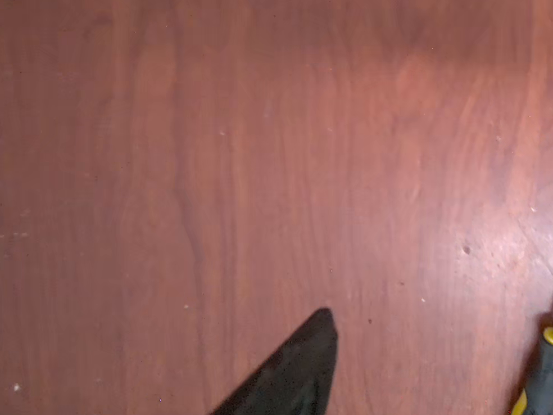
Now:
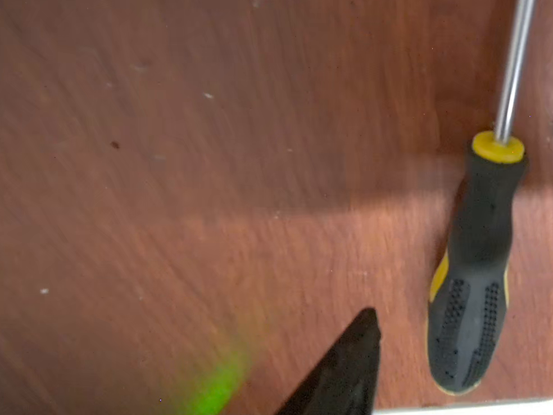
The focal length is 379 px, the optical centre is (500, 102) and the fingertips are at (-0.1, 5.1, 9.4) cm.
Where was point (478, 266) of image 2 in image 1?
[543, 404]
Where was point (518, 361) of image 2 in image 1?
out of view
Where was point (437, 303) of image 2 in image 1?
out of view
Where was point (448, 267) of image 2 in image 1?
[526, 405]
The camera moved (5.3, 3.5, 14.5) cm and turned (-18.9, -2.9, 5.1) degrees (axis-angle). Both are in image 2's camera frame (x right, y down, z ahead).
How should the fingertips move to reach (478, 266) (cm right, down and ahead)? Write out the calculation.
Match in image 1: (543, 404)
Lens distortion: small
With the camera's turn undone = (543, 404) rotated by (18.9, 2.9, -5.1) degrees = (571, 234)
Disparity in x = 571 − 478 = 93 px
Pixels from centre = 571 − 500 = 71 px
Depth = (focal length × move right − pixels from centre × move ahead) / disparity = (379 × 5.3 − 71 × 14.5) / 93 = (2008.7 − 1029.5) / 93 = 979.2 / 93 = 10.5 cm
Right of the camera ≈ -0.6 cm
Down from the camera ≈ 4.2 cm
From the fingertips = (right, down, depth) − fingertips = (-0.6, 4.2, 10.5) − (-0.1, 5.1, 9.4) = (-0.5, -0.9, 1.1) cm
Is that point where the fingertips would close? maybe
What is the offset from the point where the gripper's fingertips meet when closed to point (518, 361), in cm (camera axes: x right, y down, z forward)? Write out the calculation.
Match in image 1: out of view, so can't triangulate
Estimated depth ≈ 15.6 cm
Right of the camera ≈ 0.8 cm
Down from the camera ≈ 9.9 cm
From the fingertips = (right, down, depth) − fingertips = (0.8, 9.9, 15.6) − (-0.1, 5.1, 9.4) = (0.9, 4.8, 6.2) cm
Is that point where the fingertips would close? no
